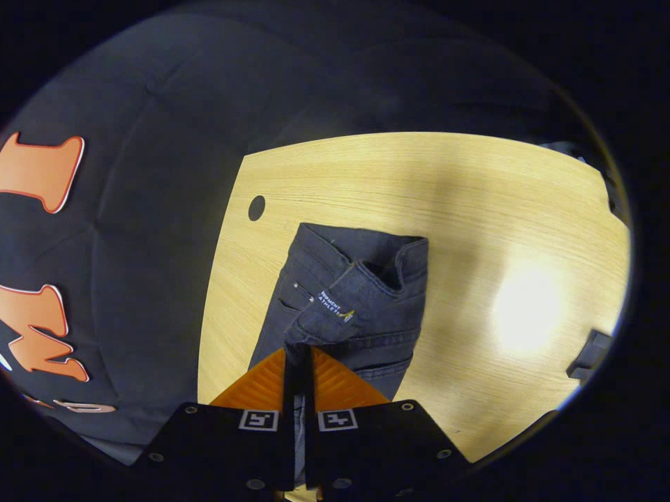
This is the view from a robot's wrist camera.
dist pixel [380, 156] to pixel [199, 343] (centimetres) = 66.0
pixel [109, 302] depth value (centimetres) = 27.1
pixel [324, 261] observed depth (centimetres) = 25.3
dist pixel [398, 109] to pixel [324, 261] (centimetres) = 58.6
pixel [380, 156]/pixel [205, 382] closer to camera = pixel [380, 156]
